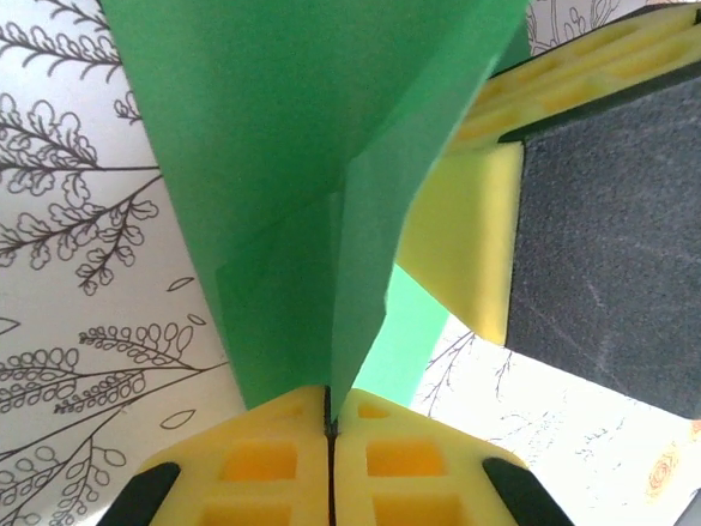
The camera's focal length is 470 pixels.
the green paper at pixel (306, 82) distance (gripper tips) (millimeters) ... 64
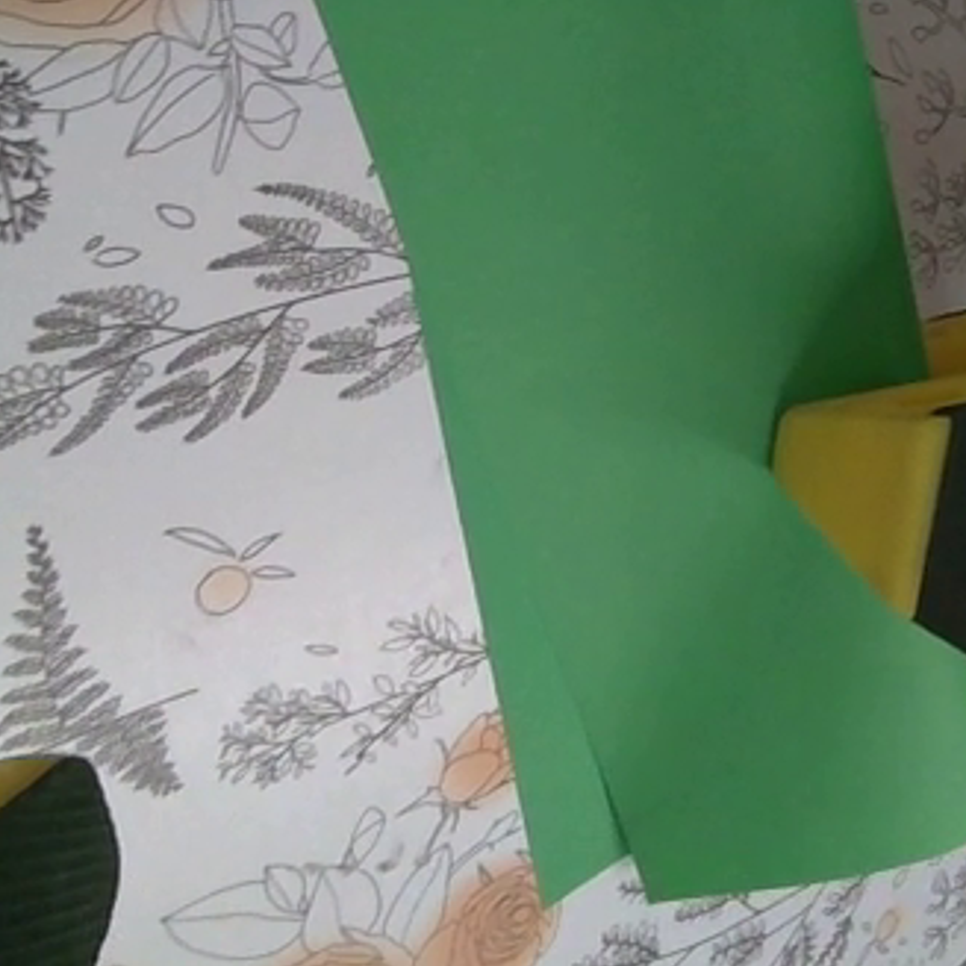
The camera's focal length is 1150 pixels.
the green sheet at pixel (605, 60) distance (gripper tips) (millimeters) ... 129
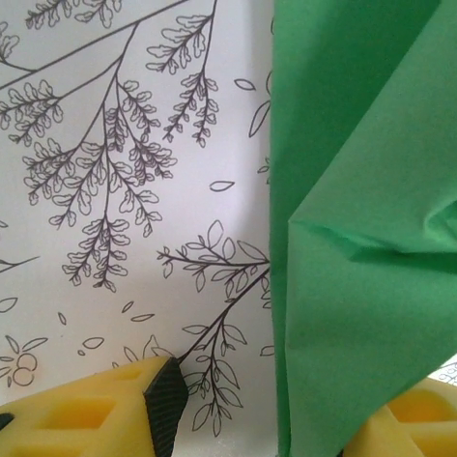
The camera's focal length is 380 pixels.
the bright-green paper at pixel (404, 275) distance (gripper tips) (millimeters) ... 48
